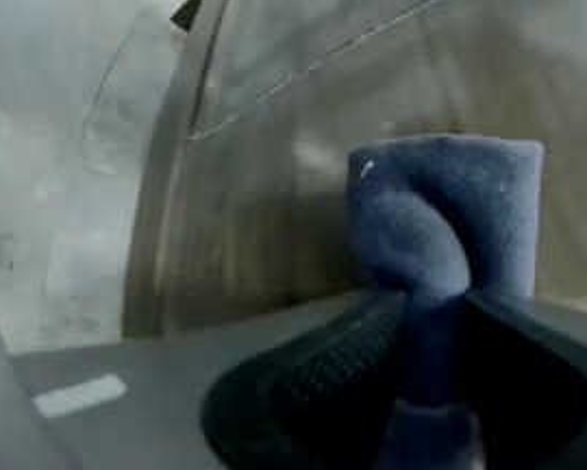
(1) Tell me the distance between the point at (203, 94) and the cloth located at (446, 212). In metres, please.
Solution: Roughly 0.310 metres in a straight line.
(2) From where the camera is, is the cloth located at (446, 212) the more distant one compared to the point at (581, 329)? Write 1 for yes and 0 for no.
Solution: 1
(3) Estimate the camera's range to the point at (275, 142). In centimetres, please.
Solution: Roughly 22.1 centimetres.
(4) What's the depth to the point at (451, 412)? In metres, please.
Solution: Its depth is about 0.107 metres.
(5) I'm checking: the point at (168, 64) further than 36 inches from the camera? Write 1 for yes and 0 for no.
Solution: 0
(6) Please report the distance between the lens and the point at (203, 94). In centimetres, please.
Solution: Depth: 33.9 centimetres.
